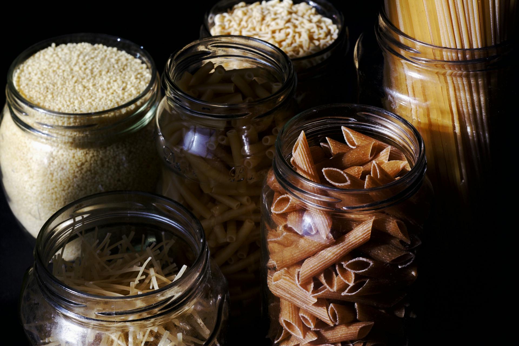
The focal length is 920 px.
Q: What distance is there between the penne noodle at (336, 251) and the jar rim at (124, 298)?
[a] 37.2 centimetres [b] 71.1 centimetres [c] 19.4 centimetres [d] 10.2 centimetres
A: [d] 10.2 centimetres
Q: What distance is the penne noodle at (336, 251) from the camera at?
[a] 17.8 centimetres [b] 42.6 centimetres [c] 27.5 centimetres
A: [b] 42.6 centimetres
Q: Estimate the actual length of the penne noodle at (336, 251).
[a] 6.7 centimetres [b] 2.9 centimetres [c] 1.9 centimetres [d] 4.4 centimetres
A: [d] 4.4 centimetres
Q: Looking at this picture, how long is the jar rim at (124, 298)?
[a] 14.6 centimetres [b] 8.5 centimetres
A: [b] 8.5 centimetres
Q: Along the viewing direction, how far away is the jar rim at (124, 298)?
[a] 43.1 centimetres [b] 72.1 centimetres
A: [a] 43.1 centimetres
